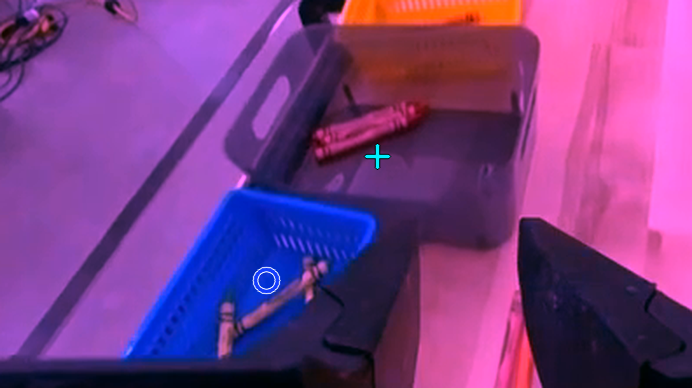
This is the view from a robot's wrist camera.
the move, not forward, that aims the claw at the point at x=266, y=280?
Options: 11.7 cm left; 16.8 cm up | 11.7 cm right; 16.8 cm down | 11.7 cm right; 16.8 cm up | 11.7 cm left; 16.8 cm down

11.7 cm left; 16.8 cm down

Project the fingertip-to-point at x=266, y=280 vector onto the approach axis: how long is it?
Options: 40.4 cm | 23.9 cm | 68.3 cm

23.9 cm

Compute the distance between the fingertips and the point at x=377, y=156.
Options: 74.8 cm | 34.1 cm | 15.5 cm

34.1 cm

